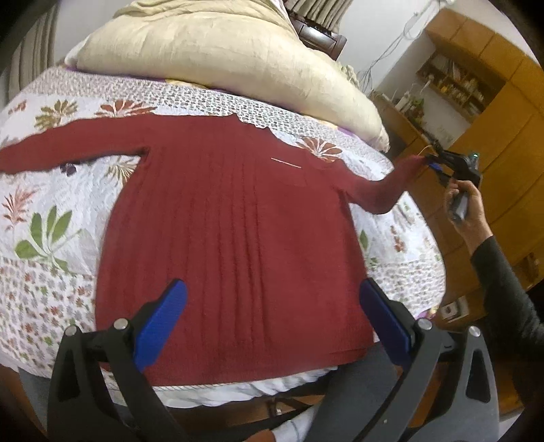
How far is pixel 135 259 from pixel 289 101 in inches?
30.40

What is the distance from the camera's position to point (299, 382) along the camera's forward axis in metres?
0.31

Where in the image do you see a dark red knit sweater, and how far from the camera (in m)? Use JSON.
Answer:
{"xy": [231, 231], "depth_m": 0.321}

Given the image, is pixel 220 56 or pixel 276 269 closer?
pixel 276 269

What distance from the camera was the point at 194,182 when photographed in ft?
1.11

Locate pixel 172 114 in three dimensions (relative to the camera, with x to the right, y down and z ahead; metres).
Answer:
(-0.268, -0.288, 0.453)

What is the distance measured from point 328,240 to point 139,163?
1.273 ft

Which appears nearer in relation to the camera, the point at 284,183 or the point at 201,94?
the point at 284,183

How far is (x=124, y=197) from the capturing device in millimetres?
248

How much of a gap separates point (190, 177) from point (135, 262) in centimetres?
18.0

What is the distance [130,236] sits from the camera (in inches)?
9.03

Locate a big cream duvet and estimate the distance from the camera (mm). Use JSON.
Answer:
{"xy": [221, 58], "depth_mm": 513}

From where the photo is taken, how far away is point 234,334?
0.24 metres

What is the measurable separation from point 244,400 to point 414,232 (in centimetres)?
71.9

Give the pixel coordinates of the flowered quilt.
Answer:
(44,221)

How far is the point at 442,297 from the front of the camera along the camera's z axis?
1.755 ft

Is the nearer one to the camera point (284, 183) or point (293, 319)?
point (293, 319)

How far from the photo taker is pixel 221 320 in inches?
9.40

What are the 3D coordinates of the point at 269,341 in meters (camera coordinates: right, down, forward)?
(-0.004, 0.167, 0.256)

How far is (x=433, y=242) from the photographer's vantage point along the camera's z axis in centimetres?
70.5
